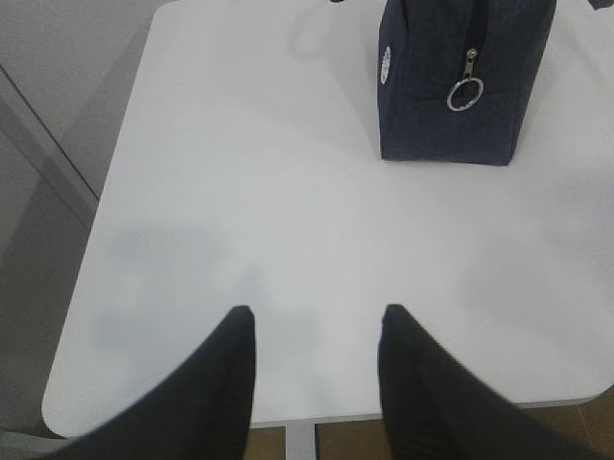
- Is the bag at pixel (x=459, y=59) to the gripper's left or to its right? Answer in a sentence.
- The side of the gripper that the bag at pixel (x=459, y=59) is on is the right.
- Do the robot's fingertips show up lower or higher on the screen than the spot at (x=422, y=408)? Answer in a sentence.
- The robot's fingertips are higher in the camera image.
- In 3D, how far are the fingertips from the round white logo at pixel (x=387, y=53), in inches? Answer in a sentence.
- The round white logo at pixel (x=387, y=53) lies roughly 15.1 inches from the fingertips.
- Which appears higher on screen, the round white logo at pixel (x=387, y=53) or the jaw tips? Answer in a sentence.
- In the frame, the round white logo at pixel (x=387, y=53) appears higher than the jaw tips.
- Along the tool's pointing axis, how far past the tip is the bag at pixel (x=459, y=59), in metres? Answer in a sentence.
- The axial distance from the jaws to the bag at pixel (x=459, y=59) is 0.287 metres.
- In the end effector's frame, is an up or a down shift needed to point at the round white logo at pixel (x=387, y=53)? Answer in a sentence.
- To aim directly at the round white logo at pixel (x=387, y=53), the end effector must shift, in its own frame, up.
